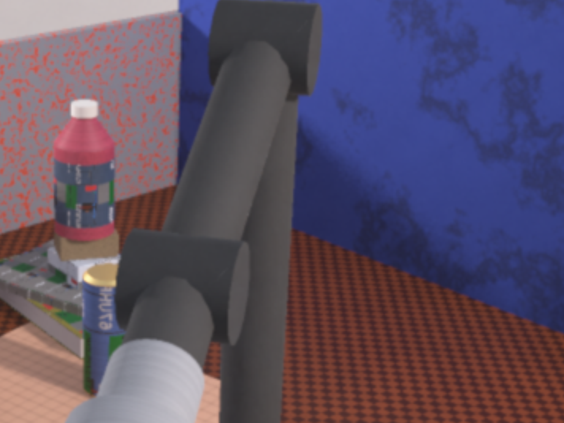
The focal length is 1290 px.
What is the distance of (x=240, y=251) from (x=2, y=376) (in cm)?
70.5

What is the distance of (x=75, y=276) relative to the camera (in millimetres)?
1469

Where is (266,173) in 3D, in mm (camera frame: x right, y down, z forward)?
(-10, -25, 865)

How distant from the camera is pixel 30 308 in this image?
1.467 m

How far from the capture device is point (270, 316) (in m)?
0.910

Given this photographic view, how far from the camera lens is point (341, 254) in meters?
1.720

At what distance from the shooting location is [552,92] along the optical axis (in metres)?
1.473

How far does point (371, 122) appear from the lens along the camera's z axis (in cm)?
166.0

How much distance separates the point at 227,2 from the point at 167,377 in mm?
297

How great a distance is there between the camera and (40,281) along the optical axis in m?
1.489

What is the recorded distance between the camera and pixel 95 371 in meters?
1.299

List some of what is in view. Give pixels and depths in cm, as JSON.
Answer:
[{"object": "bottle", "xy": [84, 176], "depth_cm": 143.2}]

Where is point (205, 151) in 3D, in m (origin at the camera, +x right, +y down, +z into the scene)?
(-0.045, -0.036, 0.769)
